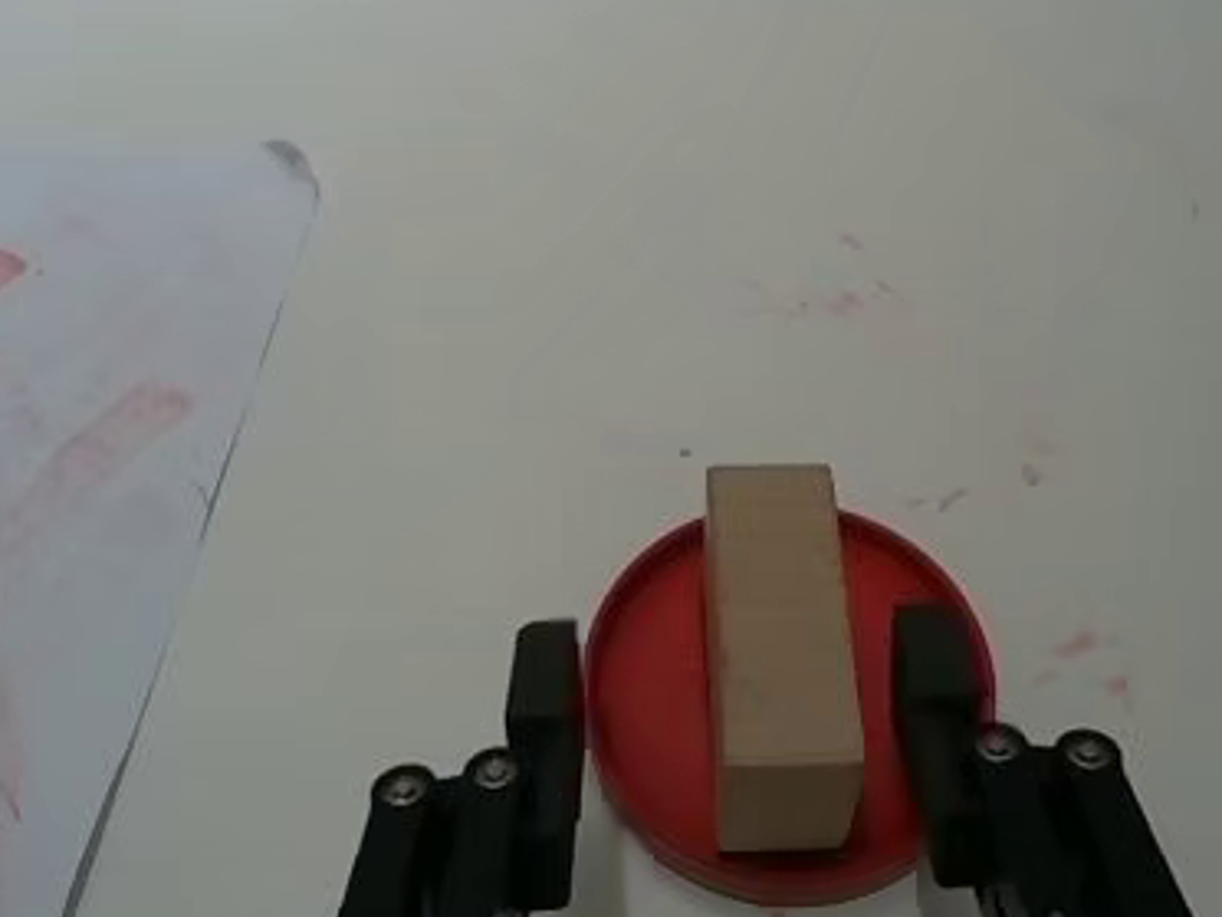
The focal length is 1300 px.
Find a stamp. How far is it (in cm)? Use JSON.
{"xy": [773, 655], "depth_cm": 16.5}
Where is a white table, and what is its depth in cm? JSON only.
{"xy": [1134, 129], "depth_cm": 29.5}
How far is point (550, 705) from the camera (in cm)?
16.0
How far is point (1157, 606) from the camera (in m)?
0.218
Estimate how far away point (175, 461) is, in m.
0.241
